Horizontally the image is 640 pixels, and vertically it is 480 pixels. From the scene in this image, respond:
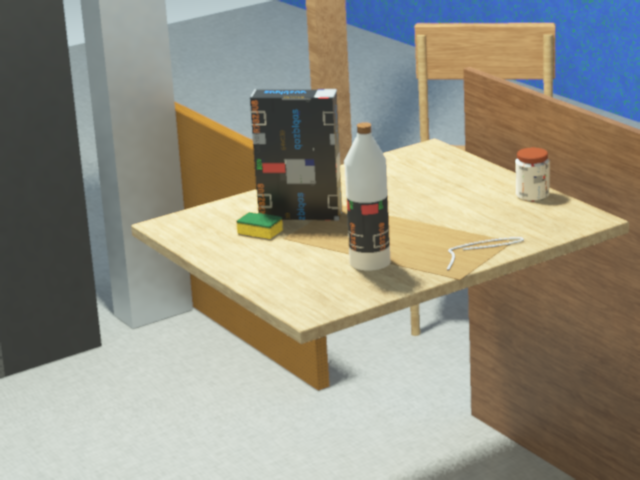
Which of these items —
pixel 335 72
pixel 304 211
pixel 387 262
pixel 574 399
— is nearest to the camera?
pixel 387 262

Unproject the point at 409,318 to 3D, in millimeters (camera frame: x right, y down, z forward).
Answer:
(274, 241, 5486)

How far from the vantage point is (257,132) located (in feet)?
13.115

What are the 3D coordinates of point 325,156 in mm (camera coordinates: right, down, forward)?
(12, -186, 3994)

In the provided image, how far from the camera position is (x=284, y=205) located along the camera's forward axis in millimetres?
4058

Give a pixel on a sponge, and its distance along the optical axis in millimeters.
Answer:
(259,225), 3975 millimeters

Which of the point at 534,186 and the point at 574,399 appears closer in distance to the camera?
the point at 534,186

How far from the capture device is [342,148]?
598.4 centimetres

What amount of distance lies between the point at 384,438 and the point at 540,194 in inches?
40.15

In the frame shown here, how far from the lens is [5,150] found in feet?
16.519

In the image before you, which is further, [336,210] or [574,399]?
[574,399]

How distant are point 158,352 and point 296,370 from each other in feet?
1.530

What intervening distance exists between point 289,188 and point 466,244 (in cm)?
43.7

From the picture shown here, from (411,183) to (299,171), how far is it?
347 mm

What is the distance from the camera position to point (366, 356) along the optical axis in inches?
207.31

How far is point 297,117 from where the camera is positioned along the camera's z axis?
3968mm

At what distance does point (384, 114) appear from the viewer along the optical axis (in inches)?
284.90

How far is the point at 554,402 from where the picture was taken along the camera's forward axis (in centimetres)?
455.9
